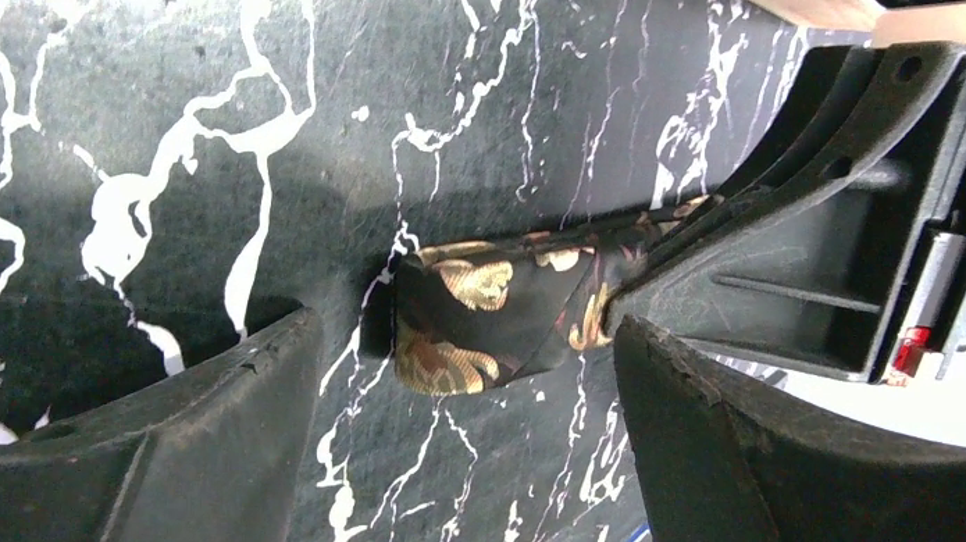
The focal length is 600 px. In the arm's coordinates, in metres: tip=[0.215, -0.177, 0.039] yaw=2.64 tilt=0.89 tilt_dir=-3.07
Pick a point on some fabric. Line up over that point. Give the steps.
Fabric: pixel (505, 299)
Where the gripper would land: (455, 316)
Offset right in the image ≈ 0.012 m
Offset up in the image ≈ 0.002 m
Image right, in the arm's axes = (cos(yaw), sin(yaw)) = (cos(2.64), sin(2.64)) = (-0.877, 0.481)
Image up, in the arm's axes = (-sin(yaw), cos(yaw)) = (-0.481, -0.877)
Move = offset right · image right + offset up · image up = 0.012 · (-0.877, 0.481) + 0.002 · (-0.481, -0.877) = (-0.011, 0.004) m
Target = tip + move = (0.215, -0.177) + (-0.011, 0.004) = (0.204, -0.173) m
Distance to move = √((-0.011)² + 0.004²) = 0.012 m
Lined up already (within 0.02 m)? 0.012 < 0.02, so yes
